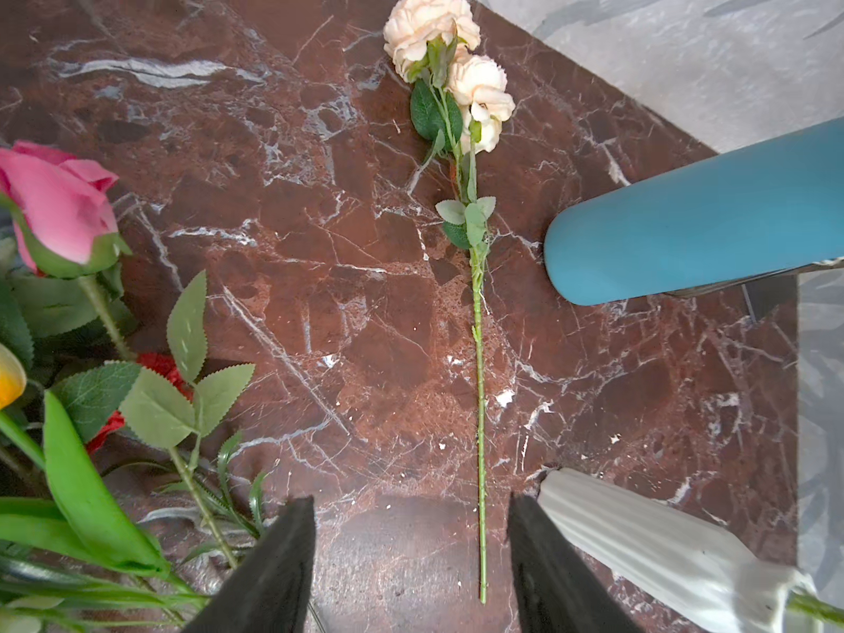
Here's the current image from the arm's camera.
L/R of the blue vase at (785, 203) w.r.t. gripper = right
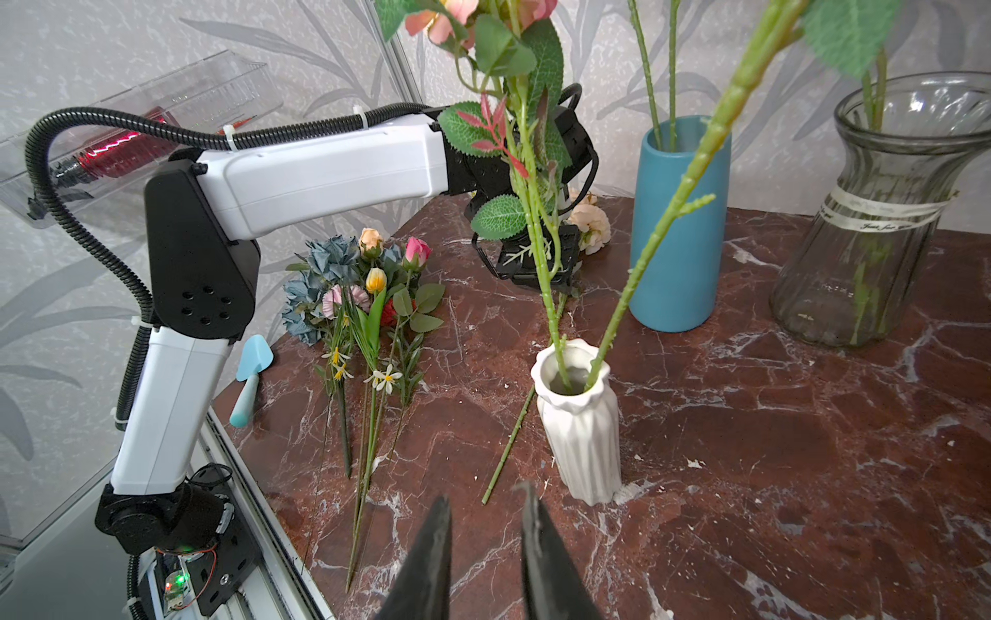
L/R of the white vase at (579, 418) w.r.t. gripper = right
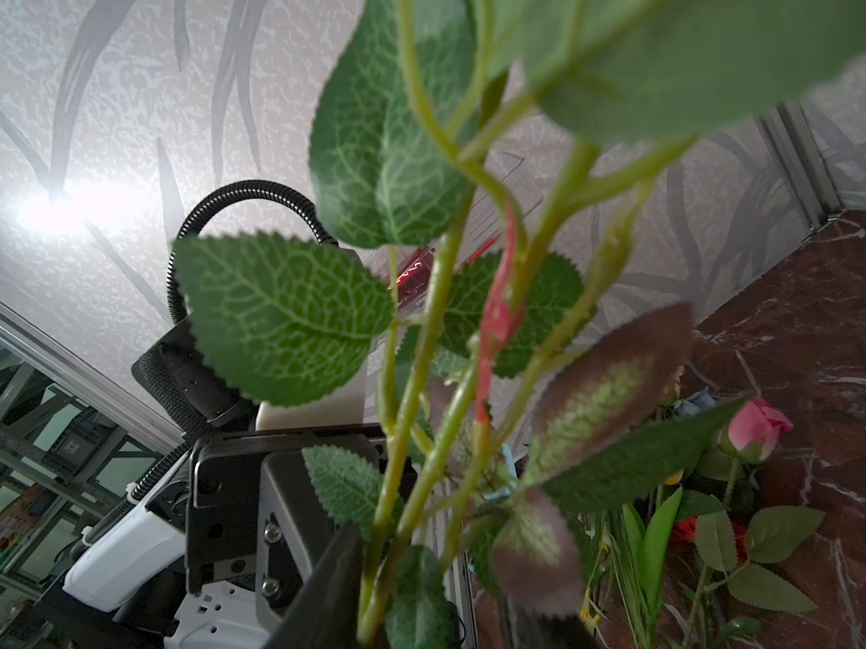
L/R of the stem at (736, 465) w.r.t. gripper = right
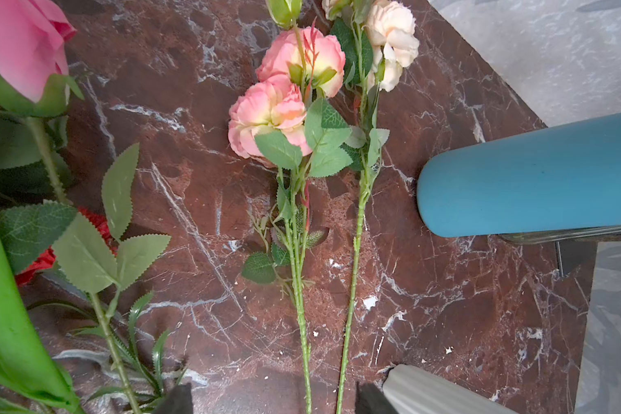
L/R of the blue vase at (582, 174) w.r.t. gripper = right
